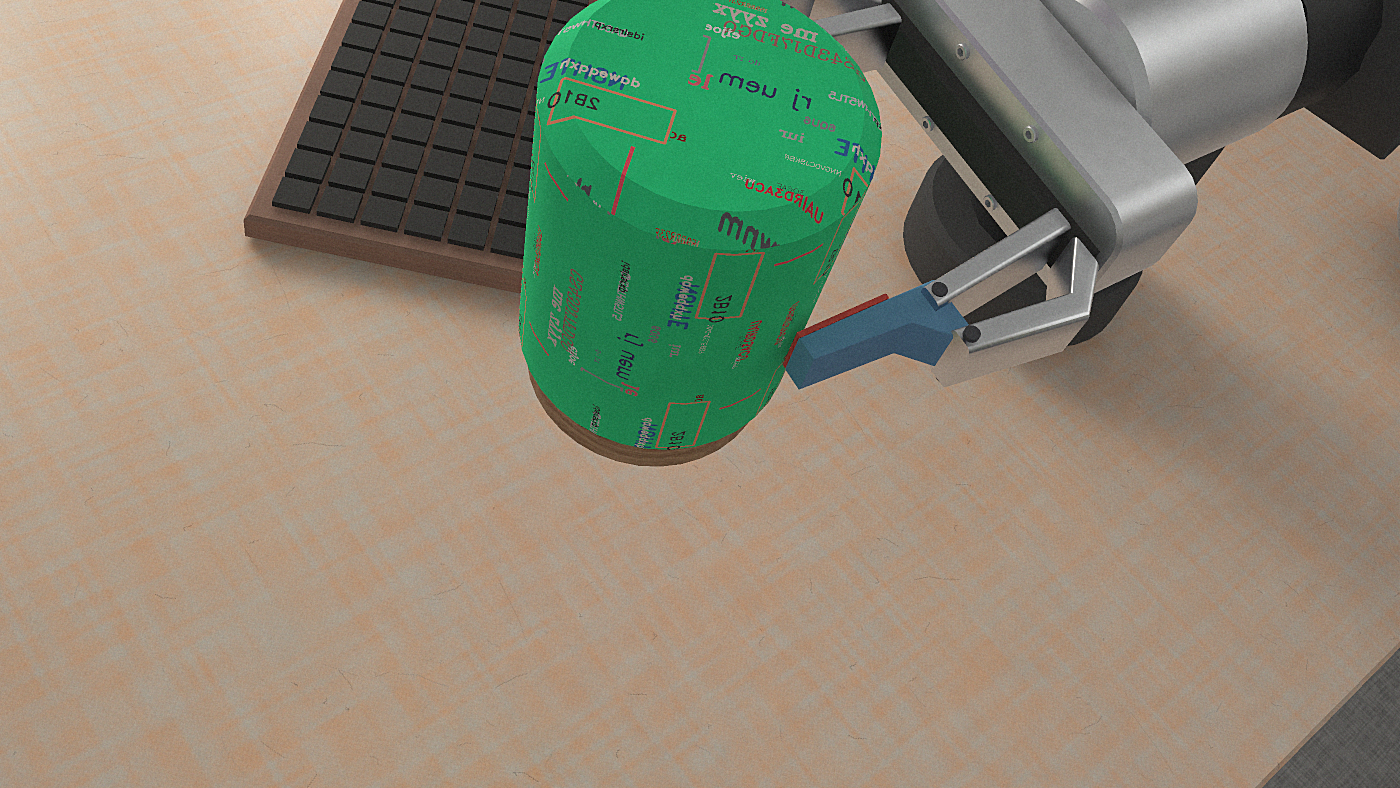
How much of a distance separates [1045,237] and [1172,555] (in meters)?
0.257

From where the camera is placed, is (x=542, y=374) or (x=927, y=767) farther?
(x=927, y=767)

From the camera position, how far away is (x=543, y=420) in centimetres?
52.5

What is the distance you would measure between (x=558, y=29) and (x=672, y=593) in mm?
321

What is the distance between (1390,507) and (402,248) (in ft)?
1.558

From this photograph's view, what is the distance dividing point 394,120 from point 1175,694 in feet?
1.402

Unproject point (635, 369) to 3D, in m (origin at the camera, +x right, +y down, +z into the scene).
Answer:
(-0.016, -0.006, 0.322)

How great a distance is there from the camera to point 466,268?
0.551 metres

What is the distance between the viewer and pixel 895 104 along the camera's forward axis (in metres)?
0.707

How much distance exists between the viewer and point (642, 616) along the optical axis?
1.573 ft

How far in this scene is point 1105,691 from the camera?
1.651 ft

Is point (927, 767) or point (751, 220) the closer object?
point (751, 220)

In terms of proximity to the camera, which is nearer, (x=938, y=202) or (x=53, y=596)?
(x=53, y=596)

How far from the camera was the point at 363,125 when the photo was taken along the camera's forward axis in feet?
1.912

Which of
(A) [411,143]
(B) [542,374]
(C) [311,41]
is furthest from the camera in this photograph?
(C) [311,41]

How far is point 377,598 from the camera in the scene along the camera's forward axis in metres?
0.461

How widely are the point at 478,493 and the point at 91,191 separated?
22.3cm

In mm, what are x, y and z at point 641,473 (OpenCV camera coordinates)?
(-24, 33, 519)

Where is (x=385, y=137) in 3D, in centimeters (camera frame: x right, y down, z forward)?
(-14.6, -11.9, 58.5)

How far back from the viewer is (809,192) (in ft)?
0.913

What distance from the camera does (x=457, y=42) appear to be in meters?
0.632

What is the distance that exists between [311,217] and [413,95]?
92 millimetres

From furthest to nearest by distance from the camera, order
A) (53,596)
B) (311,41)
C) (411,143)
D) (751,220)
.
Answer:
(311,41), (411,143), (53,596), (751,220)
